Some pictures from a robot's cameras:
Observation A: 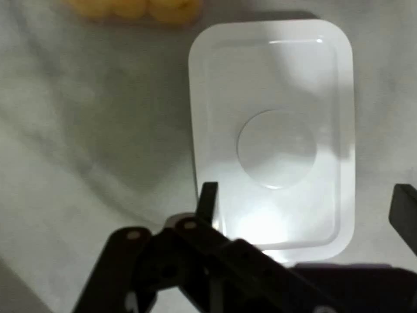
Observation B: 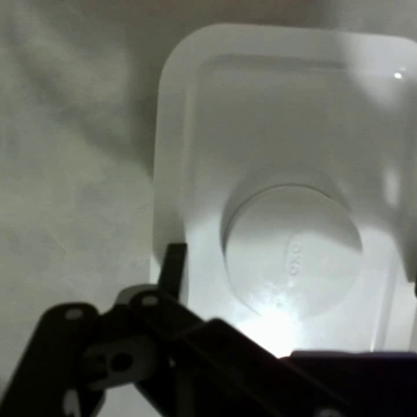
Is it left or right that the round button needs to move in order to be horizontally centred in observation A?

Left.

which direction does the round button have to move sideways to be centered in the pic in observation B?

Left.

